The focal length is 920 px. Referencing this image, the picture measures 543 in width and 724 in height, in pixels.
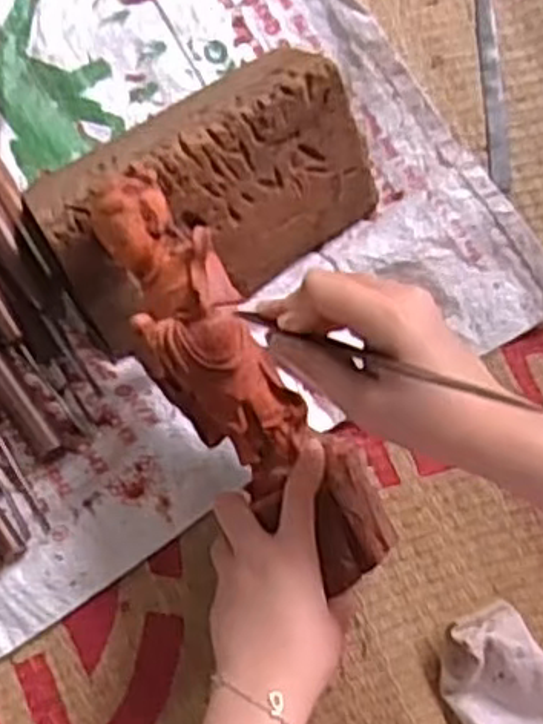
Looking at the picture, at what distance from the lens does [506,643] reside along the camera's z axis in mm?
547

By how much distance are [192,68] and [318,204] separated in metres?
0.14

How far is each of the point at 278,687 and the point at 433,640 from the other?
173 millimetres

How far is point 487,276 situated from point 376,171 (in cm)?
10.4

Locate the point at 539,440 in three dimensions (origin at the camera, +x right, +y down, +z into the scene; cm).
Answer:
(12.0, 3.6, 41.2)

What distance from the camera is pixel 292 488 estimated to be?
49.9 cm

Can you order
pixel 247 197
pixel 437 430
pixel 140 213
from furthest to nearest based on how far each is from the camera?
1. pixel 247 197
2. pixel 140 213
3. pixel 437 430

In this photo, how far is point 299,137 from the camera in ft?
1.96

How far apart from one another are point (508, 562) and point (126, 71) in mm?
420

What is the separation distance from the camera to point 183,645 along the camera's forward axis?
57.1cm

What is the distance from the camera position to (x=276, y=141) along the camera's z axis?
594mm

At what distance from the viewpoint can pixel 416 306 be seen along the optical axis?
42.9 cm

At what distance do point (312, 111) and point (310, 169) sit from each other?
0.115ft

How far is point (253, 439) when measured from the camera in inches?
21.04

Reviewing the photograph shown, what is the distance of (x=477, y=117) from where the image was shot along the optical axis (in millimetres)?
667

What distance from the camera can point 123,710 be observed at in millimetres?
560

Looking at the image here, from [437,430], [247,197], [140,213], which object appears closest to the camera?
[437,430]

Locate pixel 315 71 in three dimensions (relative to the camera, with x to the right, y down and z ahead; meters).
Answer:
(0.027, -0.176, 0.593)

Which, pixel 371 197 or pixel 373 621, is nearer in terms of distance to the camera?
pixel 373 621

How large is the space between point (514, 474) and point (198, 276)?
0.20m

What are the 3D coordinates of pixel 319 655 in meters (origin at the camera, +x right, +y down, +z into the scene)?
(0.025, 0.151, 0.460)

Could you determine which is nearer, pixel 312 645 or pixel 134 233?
pixel 312 645
